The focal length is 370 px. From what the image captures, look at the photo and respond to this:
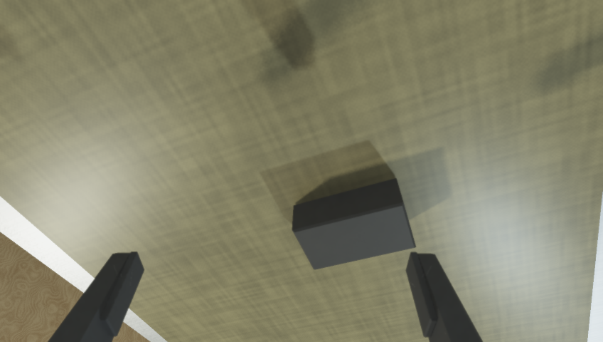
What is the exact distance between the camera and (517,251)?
20.3cm

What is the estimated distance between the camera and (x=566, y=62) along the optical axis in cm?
14.0

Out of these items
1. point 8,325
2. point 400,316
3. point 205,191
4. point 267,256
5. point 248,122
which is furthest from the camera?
point 8,325

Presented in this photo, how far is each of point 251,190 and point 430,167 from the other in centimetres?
8.5

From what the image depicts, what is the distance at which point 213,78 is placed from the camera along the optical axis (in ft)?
0.484

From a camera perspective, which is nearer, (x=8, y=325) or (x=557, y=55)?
(x=557, y=55)

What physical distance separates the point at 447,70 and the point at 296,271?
0.137 meters

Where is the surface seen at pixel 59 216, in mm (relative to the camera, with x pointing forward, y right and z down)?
(196, -127, 24)

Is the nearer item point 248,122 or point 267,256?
point 248,122

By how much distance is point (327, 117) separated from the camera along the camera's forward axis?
15.7cm

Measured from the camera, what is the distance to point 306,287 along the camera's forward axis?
22.7 centimetres

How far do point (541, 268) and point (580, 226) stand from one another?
0.034 metres

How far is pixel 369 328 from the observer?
0.253m

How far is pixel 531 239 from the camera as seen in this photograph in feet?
0.649

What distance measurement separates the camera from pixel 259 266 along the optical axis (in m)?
0.216

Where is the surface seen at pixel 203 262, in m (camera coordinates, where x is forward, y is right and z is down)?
(0.215, -0.057, 0.053)

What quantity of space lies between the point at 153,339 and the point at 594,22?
1.014ft
